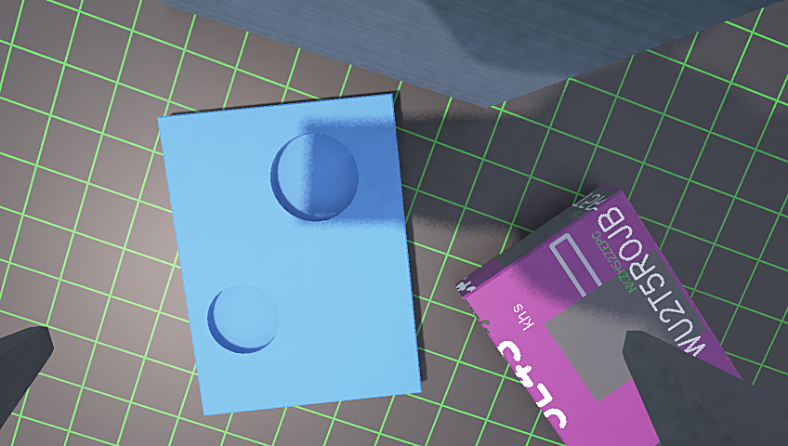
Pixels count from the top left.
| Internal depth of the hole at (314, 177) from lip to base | 0.5 centimeters |
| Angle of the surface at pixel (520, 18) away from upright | 0 deg |
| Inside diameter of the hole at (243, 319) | 2.5 centimeters |
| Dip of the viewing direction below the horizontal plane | 82 deg |
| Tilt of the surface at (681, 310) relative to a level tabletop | 0 deg |
